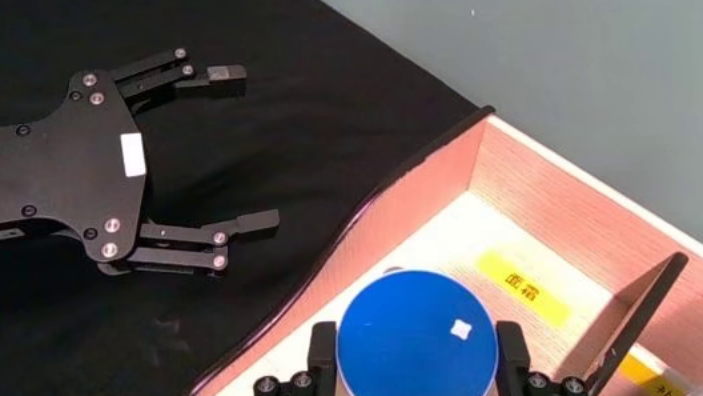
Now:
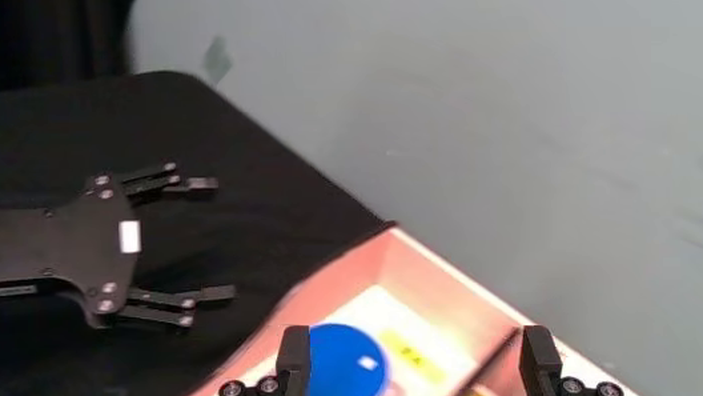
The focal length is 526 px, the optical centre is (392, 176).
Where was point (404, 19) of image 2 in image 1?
out of view
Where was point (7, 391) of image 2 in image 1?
[52, 327]
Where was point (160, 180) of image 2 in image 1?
[170, 73]
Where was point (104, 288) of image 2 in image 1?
[106, 227]
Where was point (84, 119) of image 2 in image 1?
[113, 6]
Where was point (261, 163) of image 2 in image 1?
[316, 40]
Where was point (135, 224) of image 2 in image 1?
[137, 137]
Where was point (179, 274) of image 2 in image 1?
[230, 180]
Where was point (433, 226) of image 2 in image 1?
[530, 103]
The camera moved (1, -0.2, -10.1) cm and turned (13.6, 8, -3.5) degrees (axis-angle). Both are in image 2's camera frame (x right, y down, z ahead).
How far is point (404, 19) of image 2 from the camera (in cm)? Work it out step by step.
In image 1: out of view, so can't triangulate
Depth ≈ 51.1 cm
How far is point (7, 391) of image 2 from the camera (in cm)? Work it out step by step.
In image 1: (52, 327)
Lens distortion: small
With the camera's turn undone = (52, 327) rotated by (-13.6, -8, 3.5) degrees = (-126, 474)
Shift in x = -126 - 7 = -133 px
Pixels from centre = -126 - 392 = -518 px
Depth = (focal length × move right - pixels from centre × move ahead) / shift = (526 × 1 - (-518) × (-10.1)) / (-133) = (526 - 5231.8) / (-133) = -4705.8 / (-133) = 35.4 cm
